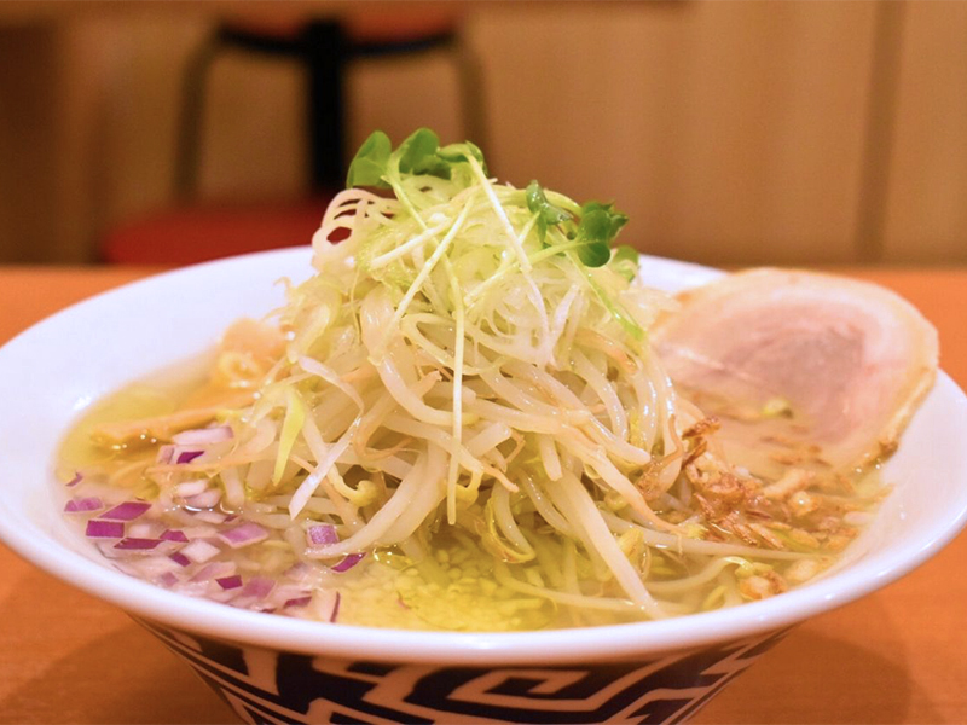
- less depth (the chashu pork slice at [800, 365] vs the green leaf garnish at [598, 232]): the green leaf garnish
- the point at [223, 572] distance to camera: 334 mm
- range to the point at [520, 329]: 342 mm
